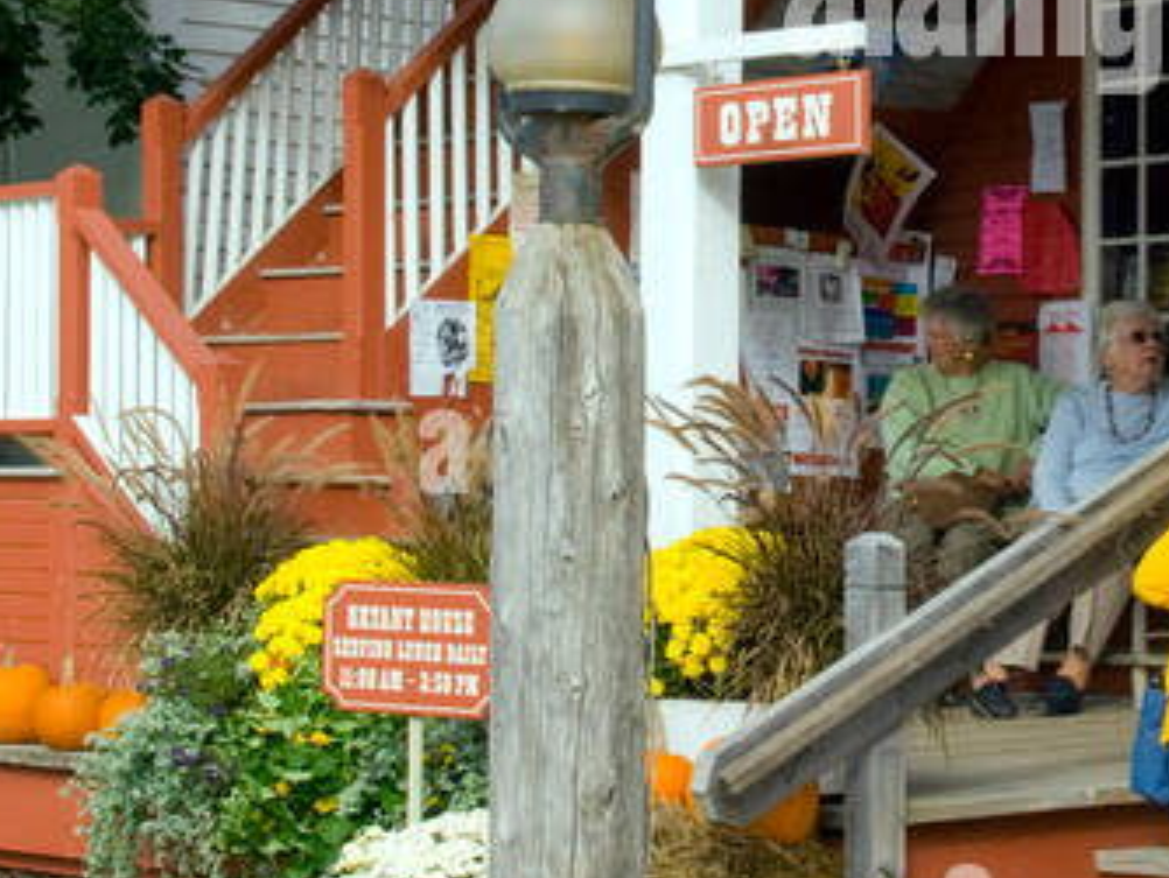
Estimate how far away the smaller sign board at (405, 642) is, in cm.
653.1
